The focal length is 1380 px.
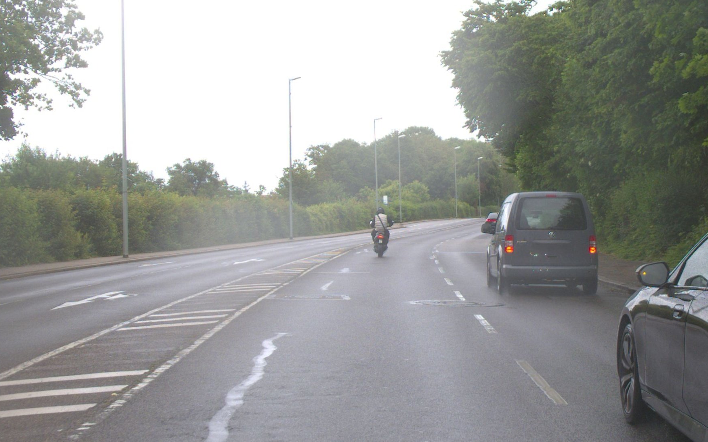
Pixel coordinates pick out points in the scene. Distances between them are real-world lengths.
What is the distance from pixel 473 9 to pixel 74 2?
21351mm

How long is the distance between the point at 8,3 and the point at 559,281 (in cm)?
1845

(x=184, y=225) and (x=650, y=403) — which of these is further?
(x=184, y=225)

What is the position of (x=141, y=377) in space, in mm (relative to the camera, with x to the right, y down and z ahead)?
(-1753, 1282, 11428)

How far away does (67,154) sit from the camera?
209ft

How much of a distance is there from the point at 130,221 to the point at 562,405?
45.1 m

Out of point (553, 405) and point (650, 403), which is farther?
point (553, 405)

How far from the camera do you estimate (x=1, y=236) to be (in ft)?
130

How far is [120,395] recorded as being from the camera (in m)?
10.2

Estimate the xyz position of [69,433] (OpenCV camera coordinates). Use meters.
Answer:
(-1.76, 1.30, 8.54)

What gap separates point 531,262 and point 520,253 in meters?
0.26

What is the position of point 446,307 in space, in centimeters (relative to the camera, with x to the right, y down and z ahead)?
(127, 119, 1917)

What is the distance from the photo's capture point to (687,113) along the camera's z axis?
25.4 metres

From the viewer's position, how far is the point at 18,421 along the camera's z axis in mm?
9031

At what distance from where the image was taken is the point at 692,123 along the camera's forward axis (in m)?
26.9

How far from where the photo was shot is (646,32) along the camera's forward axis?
27.4m

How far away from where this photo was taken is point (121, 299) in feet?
68.3

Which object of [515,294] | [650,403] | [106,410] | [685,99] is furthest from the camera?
[685,99]

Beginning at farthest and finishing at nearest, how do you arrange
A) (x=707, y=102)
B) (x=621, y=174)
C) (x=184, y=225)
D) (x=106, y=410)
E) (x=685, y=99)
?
(x=184, y=225) > (x=621, y=174) > (x=685, y=99) > (x=707, y=102) > (x=106, y=410)

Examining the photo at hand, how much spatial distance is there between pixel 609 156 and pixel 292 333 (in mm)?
31404

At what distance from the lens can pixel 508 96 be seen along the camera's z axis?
52.4 m

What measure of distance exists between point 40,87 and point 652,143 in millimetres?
17516

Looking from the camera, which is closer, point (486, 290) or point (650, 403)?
point (650, 403)
